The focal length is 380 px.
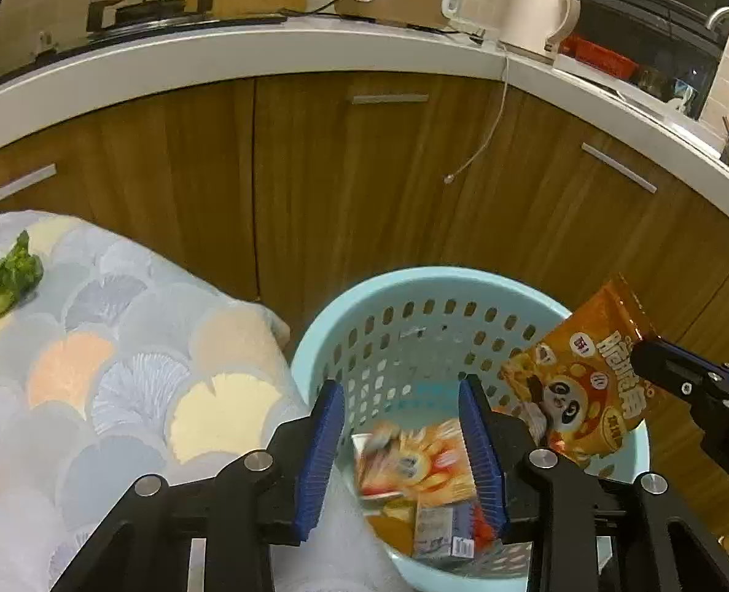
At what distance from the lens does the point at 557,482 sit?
0.064m

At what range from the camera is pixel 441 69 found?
485 millimetres

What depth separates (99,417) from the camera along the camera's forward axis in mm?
137

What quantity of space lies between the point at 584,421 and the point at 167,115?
434 millimetres

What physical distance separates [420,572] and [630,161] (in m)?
0.593

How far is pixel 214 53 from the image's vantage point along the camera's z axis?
294 millimetres

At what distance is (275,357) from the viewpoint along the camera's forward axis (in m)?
0.189

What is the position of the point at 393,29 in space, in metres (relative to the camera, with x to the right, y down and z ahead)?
(0.037, -0.459, 0.531)

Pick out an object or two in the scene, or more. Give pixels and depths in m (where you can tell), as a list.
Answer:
- hanging cord [489, 135]
- orange panda snack bag [581, 379]: 0.175 m
- light-blue perforated basket [403, 319]: 0.338 m
- white counter [280, 49]: 0.334 m
- scallop-patterned cloth [127, 367]: 0.158 m
- orange snack packet [421, 465]

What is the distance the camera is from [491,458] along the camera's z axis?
0.079 m

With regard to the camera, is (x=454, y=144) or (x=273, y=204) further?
(x=454, y=144)

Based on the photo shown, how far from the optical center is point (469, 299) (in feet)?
1.108

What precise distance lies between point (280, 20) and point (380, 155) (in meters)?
0.256

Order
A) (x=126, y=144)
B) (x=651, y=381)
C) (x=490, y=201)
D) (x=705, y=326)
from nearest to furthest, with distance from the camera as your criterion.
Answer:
(x=651, y=381), (x=126, y=144), (x=705, y=326), (x=490, y=201)

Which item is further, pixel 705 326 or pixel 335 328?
pixel 705 326

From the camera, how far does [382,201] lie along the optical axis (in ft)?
2.057

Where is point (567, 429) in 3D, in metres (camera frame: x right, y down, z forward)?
(0.114, 0.077, 0.182)

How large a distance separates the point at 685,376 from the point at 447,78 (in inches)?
21.62
